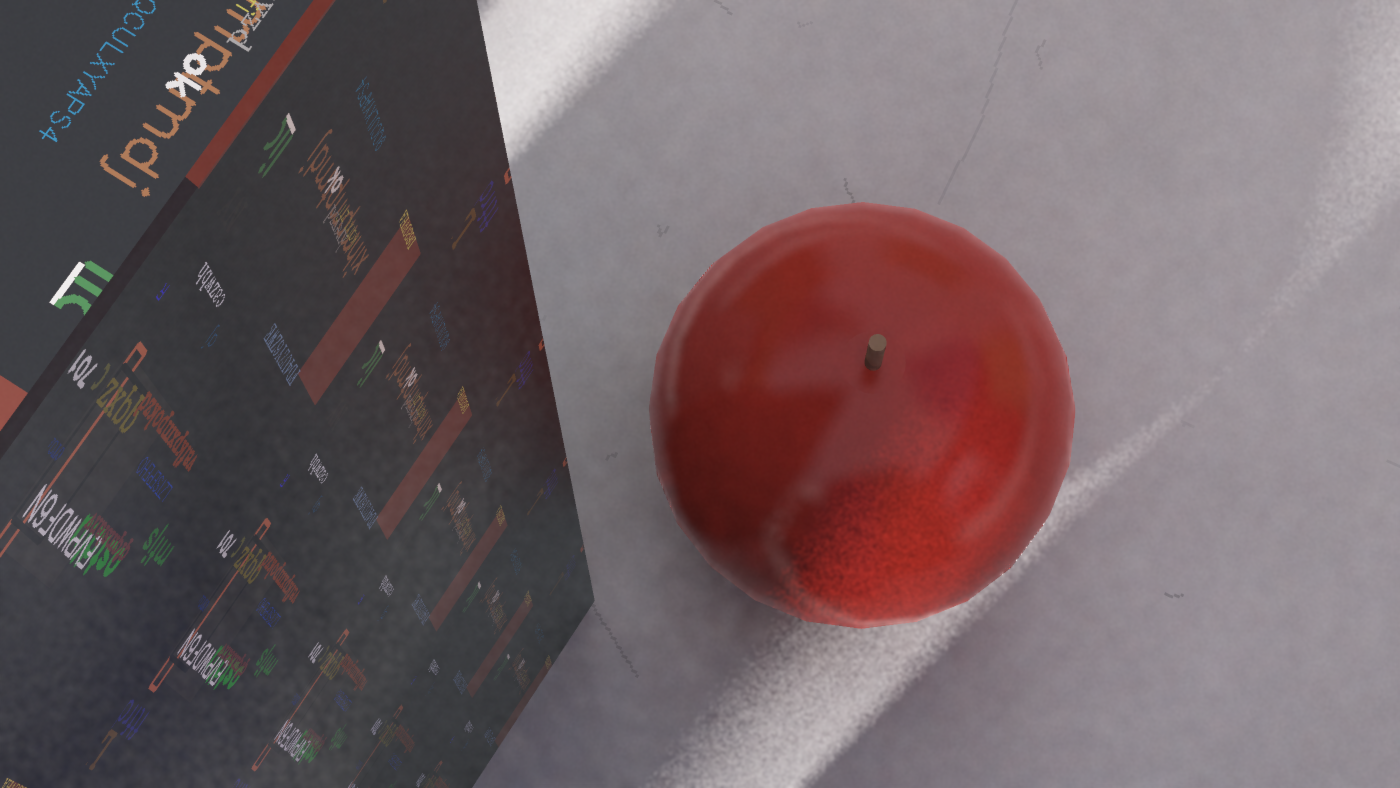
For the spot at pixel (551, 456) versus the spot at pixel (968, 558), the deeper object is the spot at pixel (968, 558).
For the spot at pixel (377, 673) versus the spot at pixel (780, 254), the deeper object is the spot at pixel (780, 254).
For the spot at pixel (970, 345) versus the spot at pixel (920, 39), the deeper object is the spot at pixel (920, 39).
